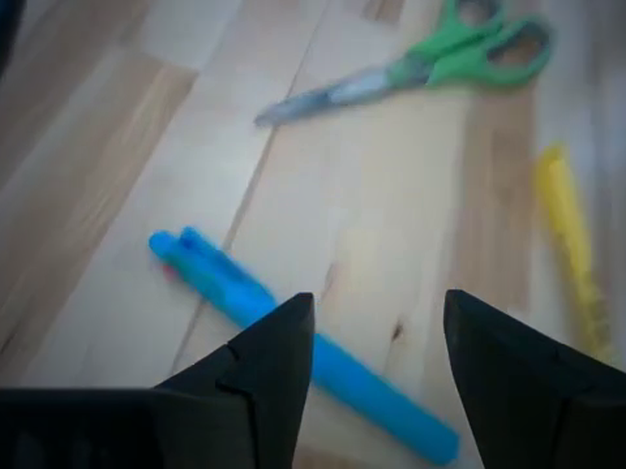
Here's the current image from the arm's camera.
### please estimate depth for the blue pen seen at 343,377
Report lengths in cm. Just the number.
14.7

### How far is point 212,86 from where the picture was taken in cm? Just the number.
21.0

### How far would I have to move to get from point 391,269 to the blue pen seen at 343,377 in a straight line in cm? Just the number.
5.2

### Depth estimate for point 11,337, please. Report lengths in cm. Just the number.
14.9

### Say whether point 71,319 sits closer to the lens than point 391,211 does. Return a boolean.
true

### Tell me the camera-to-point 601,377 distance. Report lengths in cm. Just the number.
5.9

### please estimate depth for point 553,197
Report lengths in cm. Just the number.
20.1

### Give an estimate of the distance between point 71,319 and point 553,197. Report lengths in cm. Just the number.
21.6

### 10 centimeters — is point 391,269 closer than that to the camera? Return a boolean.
false

